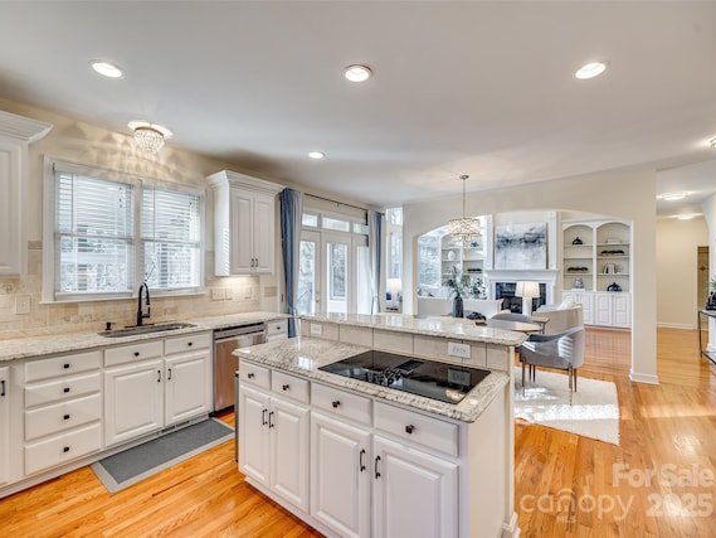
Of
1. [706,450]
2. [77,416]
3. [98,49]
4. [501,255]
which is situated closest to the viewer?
[98,49]

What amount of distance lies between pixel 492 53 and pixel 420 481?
7.55ft

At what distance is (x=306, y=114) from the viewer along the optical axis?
112 inches

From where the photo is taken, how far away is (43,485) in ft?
7.54

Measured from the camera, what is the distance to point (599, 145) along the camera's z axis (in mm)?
3701

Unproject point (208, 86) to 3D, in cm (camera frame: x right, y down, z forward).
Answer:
(-104, -127, 239)

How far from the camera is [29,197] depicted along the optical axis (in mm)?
2640

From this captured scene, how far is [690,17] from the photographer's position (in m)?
1.85

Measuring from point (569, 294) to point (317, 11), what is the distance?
9052mm

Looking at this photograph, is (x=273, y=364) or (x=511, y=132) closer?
(x=273, y=364)

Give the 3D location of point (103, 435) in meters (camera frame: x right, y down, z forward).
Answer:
(-1.94, 1.26, 2.57)

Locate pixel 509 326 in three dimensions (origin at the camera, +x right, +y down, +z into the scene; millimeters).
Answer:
(1767, 683, 4251)

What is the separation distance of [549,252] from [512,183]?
4.23m

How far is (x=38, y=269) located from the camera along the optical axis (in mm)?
2694

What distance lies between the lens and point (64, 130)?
9.26 ft

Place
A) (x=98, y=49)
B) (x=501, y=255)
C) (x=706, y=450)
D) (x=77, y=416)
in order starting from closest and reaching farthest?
1. (x=98, y=49)
2. (x=77, y=416)
3. (x=706, y=450)
4. (x=501, y=255)

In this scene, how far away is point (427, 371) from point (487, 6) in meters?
1.83

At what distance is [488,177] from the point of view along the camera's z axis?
191 inches

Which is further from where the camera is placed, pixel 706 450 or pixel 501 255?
pixel 501 255

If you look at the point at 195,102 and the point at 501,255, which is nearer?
the point at 195,102

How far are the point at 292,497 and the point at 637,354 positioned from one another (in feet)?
15.8

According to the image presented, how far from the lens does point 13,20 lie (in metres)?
1.71

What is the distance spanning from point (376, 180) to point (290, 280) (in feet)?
6.12
